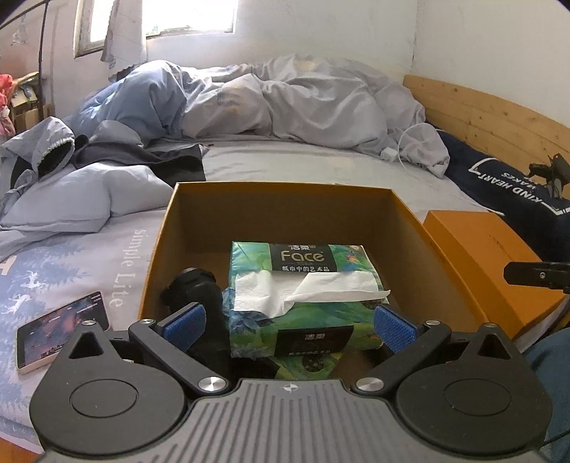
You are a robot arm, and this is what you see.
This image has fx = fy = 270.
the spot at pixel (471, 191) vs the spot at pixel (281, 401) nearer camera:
spot at pixel (281, 401)
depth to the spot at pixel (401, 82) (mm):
1380
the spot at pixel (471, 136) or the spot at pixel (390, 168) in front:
spot at pixel (390, 168)
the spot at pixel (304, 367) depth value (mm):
207
